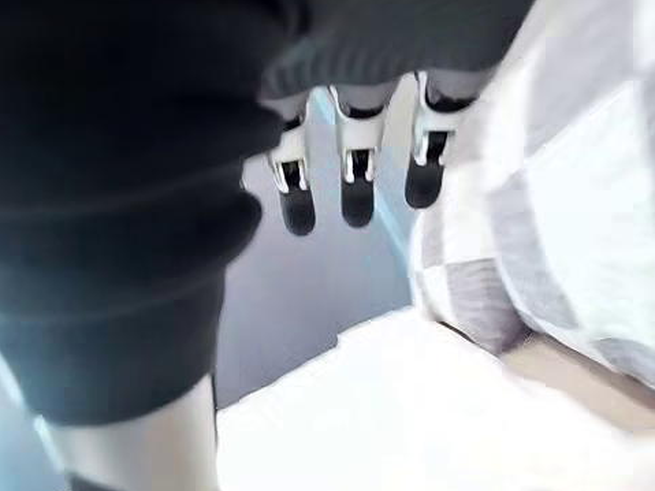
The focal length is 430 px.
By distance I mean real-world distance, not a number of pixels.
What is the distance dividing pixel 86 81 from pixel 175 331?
0.124 feet

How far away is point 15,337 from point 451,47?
91mm

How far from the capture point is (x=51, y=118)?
0.159ft

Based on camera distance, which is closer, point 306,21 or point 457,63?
point 306,21

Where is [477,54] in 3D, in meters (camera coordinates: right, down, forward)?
(0.029, -0.037, 0.092)

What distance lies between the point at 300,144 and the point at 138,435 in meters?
0.121

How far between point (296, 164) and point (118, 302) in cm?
12.8

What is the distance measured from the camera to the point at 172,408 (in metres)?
0.075

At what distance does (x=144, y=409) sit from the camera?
0.072 meters

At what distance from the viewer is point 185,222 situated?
61mm

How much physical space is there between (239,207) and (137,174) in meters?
0.017

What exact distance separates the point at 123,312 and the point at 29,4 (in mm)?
38

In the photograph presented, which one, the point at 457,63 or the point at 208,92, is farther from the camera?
the point at 457,63

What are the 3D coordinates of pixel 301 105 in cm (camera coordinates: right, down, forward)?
(-0.8, -4.4, 14.3)

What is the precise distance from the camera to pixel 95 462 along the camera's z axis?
0.242 feet

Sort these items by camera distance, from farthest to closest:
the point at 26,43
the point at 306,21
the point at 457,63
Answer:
1. the point at 457,63
2. the point at 306,21
3. the point at 26,43

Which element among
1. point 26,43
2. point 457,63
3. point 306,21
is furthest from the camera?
point 457,63

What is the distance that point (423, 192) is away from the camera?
0.202 meters

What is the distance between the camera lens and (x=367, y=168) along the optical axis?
19.1cm

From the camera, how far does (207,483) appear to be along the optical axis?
88 mm

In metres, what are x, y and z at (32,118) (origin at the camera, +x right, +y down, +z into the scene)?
(-0.032, -0.014, 0.048)

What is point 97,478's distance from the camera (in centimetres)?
7.5
